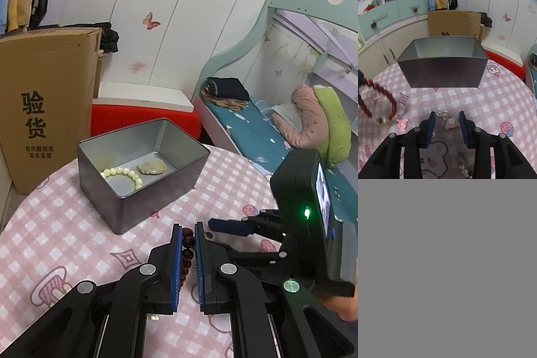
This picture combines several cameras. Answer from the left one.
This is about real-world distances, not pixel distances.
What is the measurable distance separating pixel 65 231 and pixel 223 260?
0.188 metres

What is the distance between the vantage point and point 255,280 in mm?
65

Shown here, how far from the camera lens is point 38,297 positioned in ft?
0.439

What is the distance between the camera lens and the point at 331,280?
97mm

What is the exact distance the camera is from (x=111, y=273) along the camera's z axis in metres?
0.181

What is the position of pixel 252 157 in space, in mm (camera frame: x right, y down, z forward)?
(392, -119, 1012)

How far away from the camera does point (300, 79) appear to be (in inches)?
63.86

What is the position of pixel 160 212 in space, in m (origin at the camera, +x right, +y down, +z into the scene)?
(-0.024, 0.043, 0.255)

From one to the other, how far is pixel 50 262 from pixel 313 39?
2.288 meters

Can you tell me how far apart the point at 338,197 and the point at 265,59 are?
1294 millimetres

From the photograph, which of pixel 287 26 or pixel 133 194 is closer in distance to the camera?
pixel 133 194

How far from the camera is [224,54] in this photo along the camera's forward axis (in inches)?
51.92

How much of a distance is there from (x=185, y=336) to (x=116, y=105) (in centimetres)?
121.8

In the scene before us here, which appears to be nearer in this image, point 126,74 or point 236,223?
point 236,223

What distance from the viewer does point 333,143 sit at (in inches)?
45.34

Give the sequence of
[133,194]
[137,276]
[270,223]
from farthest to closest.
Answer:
1. [270,223]
2. [133,194]
3. [137,276]

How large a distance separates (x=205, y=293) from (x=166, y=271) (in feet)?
0.066

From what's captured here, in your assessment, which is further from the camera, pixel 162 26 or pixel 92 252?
pixel 162 26

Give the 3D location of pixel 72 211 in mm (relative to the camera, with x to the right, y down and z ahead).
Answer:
(-129, 39, 216)

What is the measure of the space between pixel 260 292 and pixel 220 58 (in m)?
1.645

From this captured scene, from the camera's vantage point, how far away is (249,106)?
1.607 metres

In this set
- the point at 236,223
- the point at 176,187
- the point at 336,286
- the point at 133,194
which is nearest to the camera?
the point at 336,286

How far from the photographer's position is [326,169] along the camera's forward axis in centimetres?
130.3
